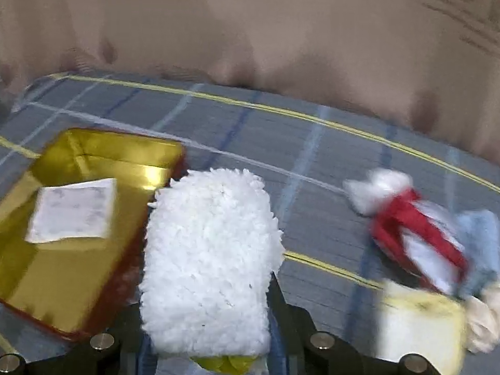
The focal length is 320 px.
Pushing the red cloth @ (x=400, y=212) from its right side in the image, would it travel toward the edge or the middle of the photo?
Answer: The middle.
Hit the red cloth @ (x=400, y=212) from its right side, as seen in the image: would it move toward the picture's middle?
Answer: Yes.
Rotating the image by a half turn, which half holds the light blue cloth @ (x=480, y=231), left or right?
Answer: Left.
